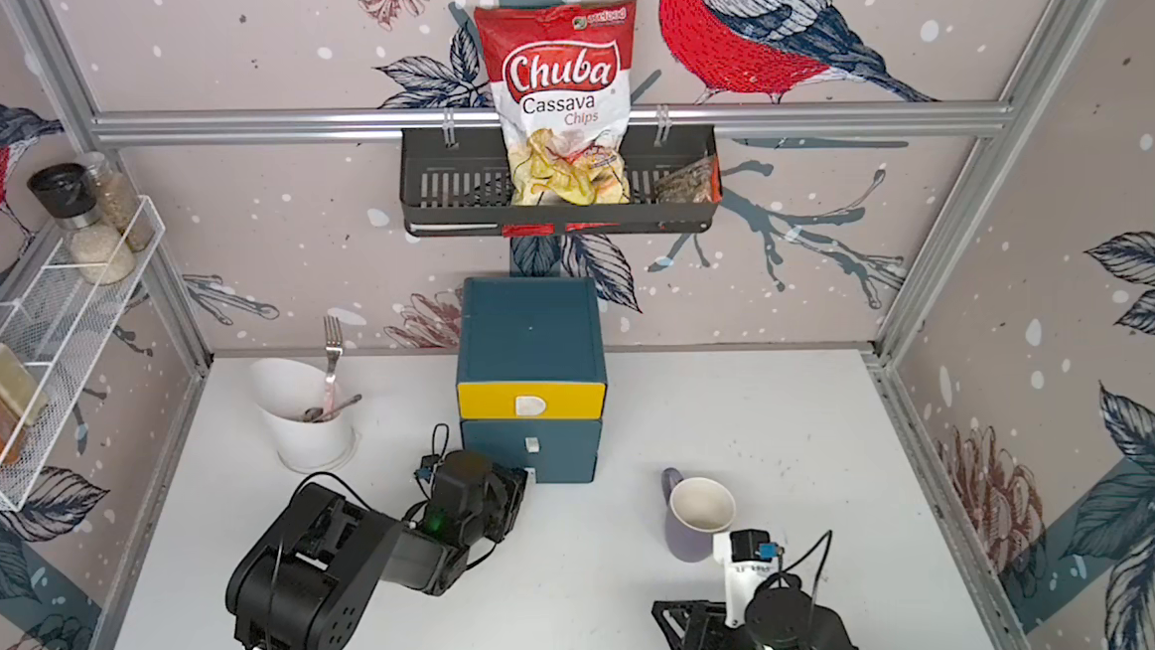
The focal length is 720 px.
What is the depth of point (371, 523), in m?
0.595
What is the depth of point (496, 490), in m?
0.833
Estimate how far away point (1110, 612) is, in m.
0.826
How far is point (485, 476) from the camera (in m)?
0.833
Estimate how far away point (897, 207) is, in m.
1.097
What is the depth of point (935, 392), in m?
1.152
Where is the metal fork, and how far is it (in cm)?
(335, 335), 104.6 cm
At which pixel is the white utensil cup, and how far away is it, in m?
(324, 439), 1.026 m
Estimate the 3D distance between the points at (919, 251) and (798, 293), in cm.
18.3
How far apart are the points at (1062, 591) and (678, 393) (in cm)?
55.9
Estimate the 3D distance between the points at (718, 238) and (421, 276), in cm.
47.7
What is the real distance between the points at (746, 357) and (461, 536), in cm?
67.2
